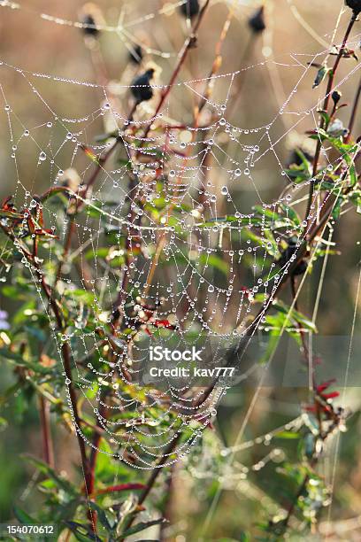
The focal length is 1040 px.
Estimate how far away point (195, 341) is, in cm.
48.7
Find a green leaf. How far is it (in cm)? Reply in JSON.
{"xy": [52, 475], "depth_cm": 45.3}
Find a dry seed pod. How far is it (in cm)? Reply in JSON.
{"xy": [142, 87], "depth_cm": 43.3}
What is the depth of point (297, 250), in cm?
42.4
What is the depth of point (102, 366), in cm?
43.7
